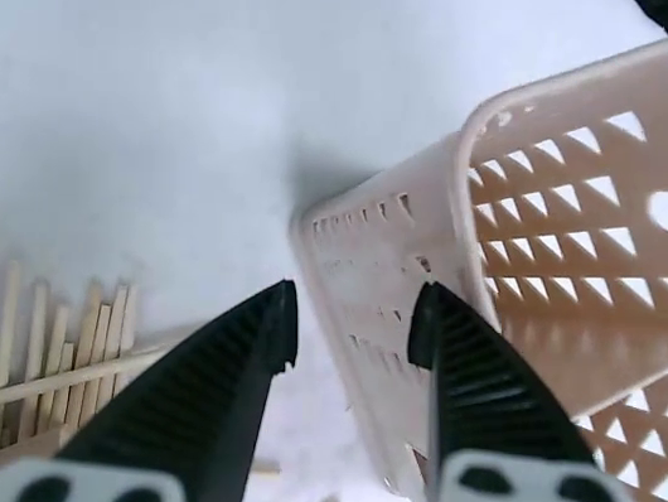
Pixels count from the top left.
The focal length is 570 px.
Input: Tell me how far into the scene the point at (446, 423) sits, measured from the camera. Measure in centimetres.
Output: about 9.1 cm
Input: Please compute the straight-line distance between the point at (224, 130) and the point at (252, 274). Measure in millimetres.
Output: about 66 mm
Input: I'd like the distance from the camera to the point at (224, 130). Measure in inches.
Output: about 10.0 in
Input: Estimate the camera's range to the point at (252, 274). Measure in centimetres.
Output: about 25.6 cm
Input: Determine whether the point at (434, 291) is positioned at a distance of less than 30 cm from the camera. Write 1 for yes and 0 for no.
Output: 1
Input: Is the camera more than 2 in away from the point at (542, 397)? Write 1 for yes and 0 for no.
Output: 1
